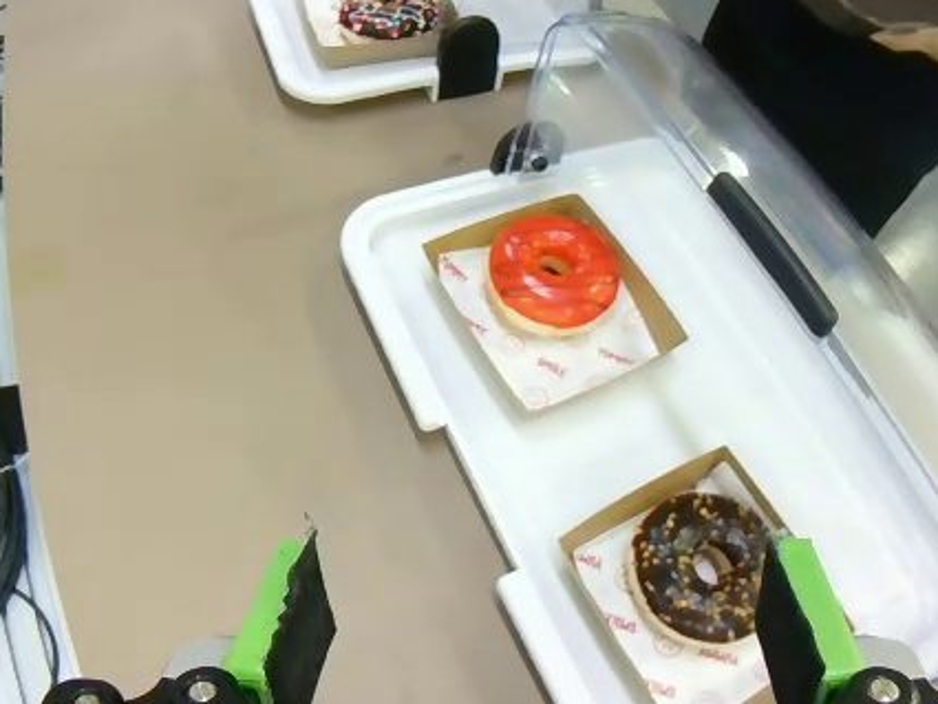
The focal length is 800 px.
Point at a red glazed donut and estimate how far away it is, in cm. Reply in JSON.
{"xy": [552, 285], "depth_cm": 52.2}
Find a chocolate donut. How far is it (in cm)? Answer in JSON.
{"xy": [689, 528], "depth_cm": 44.5}
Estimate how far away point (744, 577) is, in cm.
43.3
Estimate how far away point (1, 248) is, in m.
0.67
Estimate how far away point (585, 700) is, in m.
0.39
